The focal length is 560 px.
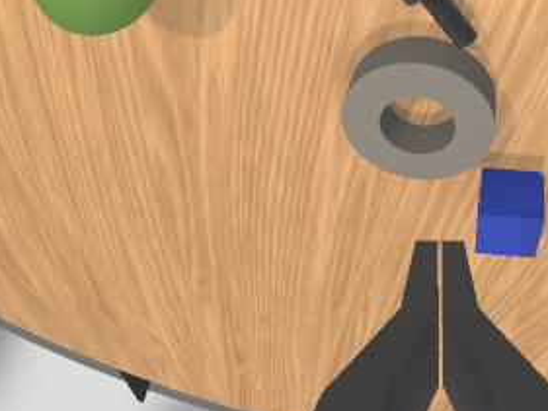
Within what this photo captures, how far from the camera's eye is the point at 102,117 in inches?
12.50

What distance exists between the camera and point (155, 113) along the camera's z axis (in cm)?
29.9

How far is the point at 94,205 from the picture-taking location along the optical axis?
39.7 centimetres

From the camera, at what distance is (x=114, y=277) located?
1.579 ft

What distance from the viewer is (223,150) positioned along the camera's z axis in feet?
0.998

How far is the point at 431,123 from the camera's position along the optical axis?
9.60 inches
